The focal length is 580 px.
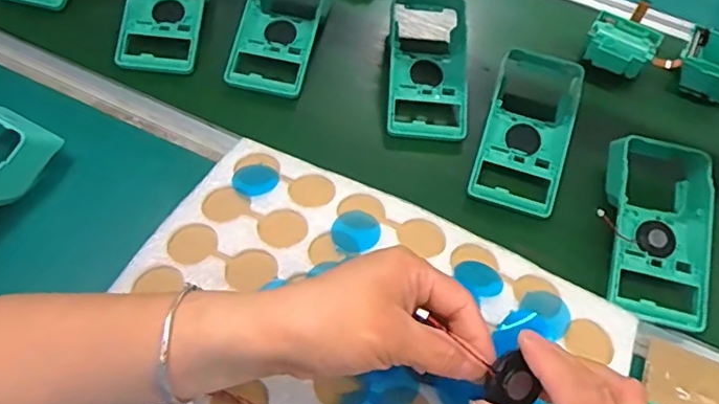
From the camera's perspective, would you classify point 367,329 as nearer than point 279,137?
Yes

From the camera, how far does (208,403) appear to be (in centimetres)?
33.4

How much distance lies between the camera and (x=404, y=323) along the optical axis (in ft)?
0.90

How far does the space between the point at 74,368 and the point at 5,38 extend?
0.52 metres

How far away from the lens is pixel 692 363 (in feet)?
1.52

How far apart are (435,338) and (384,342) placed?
0.03 metres

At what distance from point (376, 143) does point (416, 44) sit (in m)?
0.16

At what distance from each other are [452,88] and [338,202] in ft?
0.81

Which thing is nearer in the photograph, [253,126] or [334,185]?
[334,185]

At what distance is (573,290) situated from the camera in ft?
1.34

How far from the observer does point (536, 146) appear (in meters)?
0.58

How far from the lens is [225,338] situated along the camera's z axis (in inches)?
10.62

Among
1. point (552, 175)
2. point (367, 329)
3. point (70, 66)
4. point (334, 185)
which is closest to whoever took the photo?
point (367, 329)

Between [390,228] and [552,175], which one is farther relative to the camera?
[552,175]

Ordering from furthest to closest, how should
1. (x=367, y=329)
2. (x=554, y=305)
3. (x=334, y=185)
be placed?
(x=334, y=185), (x=554, y=305), (x=367, y=329)

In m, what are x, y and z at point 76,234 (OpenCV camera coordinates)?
(-0.267, 0.032, 0.549)

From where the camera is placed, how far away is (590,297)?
408 mm

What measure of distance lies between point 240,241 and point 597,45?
0.47 metres

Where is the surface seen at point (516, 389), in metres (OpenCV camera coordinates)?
(0.080, 0.096, 0.295)

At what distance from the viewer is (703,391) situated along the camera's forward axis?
45.4 centimetres

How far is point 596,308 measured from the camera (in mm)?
403

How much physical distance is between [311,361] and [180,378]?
0.227 ft

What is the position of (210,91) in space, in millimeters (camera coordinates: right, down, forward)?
(-156, -116, 617)
